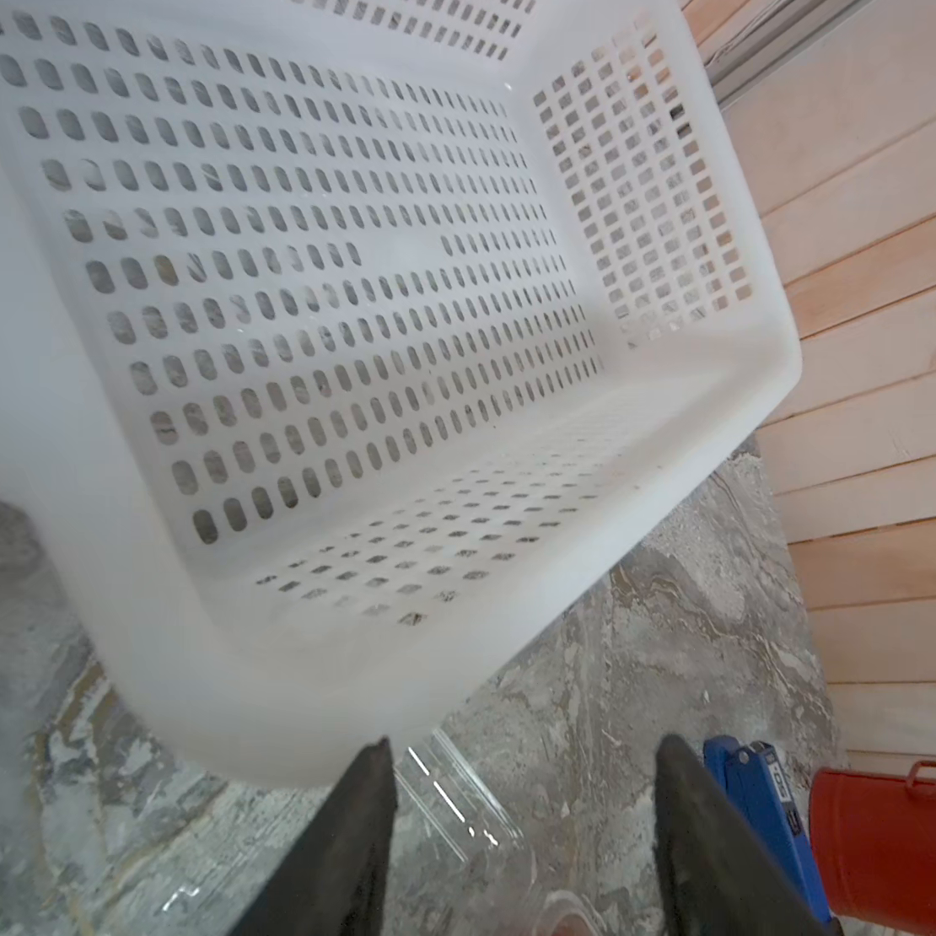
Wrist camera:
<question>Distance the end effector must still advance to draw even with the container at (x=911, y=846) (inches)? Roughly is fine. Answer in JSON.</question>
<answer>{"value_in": 6}</answer>
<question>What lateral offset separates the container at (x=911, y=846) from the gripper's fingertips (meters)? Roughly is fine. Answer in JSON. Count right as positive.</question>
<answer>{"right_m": 0.25}</answer>
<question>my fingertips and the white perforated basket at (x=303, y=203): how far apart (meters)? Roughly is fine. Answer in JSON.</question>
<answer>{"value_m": 0.21}</answer>
